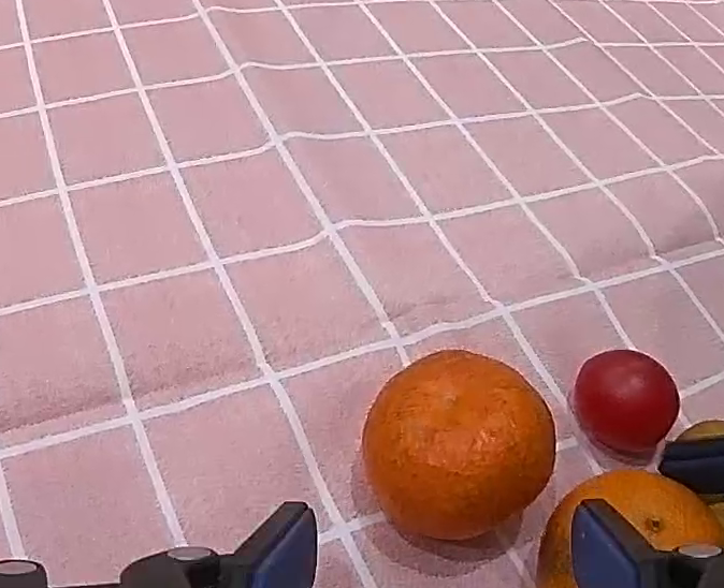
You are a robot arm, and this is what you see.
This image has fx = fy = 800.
<question>please estimate depth for the spot at pixel column 318, row 452
Use cm. Digits only.</question>
<answer>20.3</answer>
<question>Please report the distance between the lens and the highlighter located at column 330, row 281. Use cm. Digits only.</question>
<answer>Not visible</answer>
<question>Find the tablecloth. Give the pixel, then the depth in cm.</question>
<answer>column 119, row 149, 26.5 centimeters</answer>
